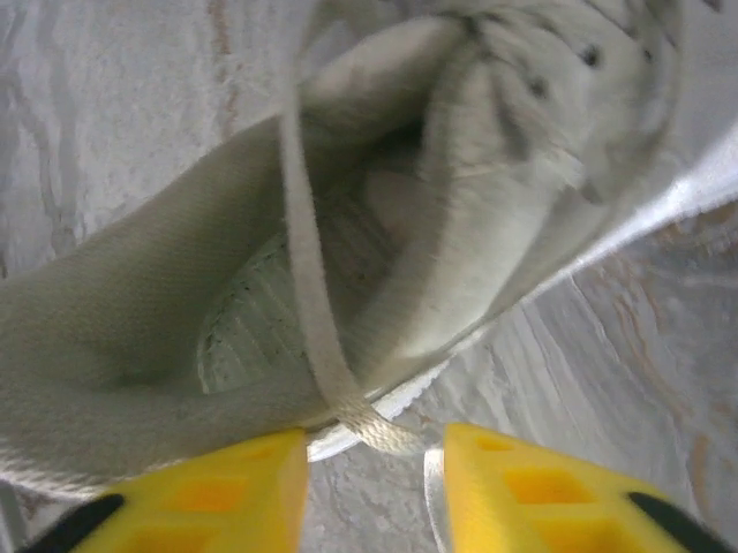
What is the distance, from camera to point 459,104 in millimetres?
74

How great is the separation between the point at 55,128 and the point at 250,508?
261mm

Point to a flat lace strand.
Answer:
[307,277]

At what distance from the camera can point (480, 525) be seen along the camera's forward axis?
69mm

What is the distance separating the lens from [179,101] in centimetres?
22.3

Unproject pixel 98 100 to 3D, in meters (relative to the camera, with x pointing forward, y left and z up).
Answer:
(0.237, 0.145, 0.094)

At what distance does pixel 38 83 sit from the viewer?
0.825ft

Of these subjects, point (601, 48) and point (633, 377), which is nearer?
point (601, 48)

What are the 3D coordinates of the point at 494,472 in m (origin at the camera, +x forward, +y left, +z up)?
(0.070, -0.019, -0.031)

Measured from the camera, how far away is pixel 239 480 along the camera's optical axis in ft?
0.229

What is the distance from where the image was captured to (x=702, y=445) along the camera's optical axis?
140 mm

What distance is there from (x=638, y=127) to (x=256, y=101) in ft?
0.568

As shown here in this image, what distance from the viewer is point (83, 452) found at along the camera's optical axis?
0.258 ft

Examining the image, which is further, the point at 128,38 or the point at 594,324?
the point at 128,38

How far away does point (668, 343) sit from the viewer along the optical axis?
0.488 feet

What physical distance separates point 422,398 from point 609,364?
0.065 m

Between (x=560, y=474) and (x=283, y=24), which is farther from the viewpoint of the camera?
(x=283, y=24)

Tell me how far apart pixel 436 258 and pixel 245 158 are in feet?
0.167
